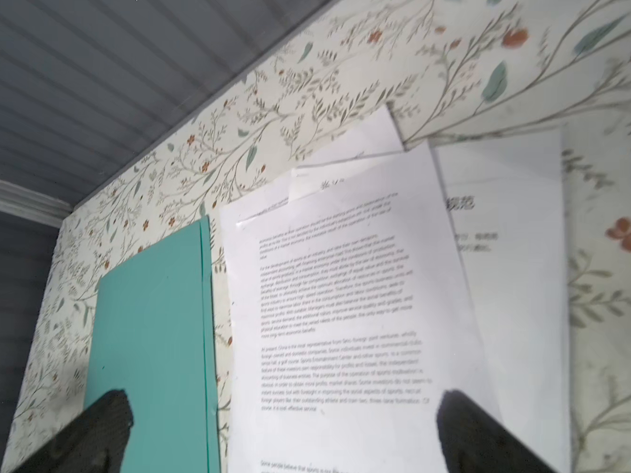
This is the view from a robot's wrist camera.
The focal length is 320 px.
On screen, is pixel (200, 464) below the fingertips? Yes
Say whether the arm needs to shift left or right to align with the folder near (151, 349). Left
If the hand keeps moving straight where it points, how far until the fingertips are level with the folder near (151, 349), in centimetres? 23.2 centimetres
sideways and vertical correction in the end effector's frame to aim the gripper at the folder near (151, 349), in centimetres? Left: 16.2 centimetres, down: 21.9 centimetres
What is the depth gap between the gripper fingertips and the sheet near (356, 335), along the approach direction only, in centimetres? 12.1 centimetres
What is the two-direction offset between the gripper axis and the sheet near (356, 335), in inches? Right: 2.3 inches, down: 3.6 inches
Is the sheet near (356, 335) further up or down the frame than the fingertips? Up
